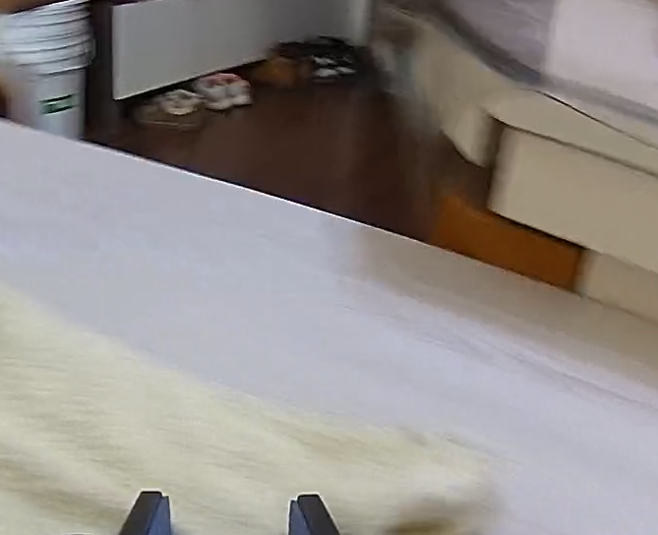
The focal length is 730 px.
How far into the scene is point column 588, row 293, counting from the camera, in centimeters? 33.2 cm
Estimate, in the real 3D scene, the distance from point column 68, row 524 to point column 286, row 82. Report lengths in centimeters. 279.7 cm
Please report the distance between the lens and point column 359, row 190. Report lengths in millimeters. 2080 mm
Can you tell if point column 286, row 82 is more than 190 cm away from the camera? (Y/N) Y
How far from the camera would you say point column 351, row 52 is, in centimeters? 318.8 cm
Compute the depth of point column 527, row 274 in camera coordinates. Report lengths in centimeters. 34.2 cm
